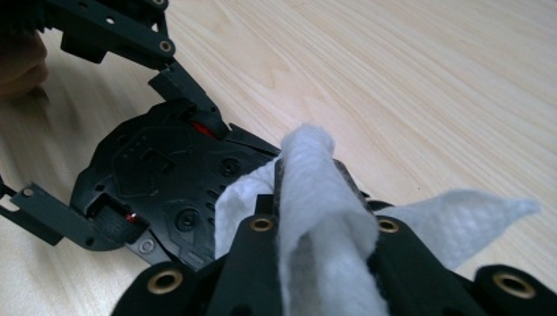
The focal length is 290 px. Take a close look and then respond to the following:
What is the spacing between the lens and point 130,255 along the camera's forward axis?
131mm

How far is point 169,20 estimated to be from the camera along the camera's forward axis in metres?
0.240

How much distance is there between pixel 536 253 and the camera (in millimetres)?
148

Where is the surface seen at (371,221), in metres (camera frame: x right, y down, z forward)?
(0.022, 0.015, 0.069)

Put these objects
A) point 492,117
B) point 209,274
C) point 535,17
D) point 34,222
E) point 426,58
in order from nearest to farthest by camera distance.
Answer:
point 209,274
point 34,222
point 492,117
point 426,58
point 535,17

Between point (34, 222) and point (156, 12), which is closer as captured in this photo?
point (34, 222)

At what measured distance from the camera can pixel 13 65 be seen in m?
0.136

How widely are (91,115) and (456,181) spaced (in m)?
0.224

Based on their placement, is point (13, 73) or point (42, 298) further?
point (13, 73)

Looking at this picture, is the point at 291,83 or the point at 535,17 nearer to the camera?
the point at 291,83

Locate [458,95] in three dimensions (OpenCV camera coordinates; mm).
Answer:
(136, -47, 215)

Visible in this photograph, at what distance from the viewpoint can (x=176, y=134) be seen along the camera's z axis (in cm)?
13.1

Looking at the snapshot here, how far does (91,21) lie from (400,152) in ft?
0.566

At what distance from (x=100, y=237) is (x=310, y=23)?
231mm

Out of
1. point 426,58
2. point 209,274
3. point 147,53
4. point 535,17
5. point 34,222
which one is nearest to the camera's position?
point 209,274

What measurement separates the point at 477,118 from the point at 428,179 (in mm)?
74

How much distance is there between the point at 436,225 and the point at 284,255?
73 mm

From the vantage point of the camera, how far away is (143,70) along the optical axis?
202 mm

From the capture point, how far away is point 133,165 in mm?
122

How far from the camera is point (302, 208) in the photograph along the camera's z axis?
7.1 centimetres

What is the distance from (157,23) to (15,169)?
0.108 metres

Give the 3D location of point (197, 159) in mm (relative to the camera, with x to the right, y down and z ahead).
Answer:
(-36, 1, 126)

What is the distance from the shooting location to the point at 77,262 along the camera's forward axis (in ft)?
0.418
